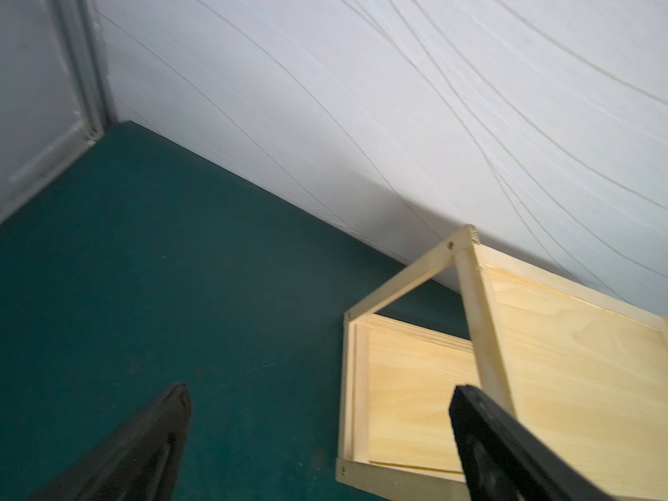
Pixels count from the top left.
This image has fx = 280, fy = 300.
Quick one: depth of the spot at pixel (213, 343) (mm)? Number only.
323
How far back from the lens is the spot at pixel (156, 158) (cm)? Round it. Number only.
40
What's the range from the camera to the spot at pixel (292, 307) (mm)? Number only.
385
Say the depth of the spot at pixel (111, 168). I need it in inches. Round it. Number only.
14
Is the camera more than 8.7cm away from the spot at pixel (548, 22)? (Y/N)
Y.
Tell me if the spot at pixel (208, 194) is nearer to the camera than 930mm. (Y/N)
Y.
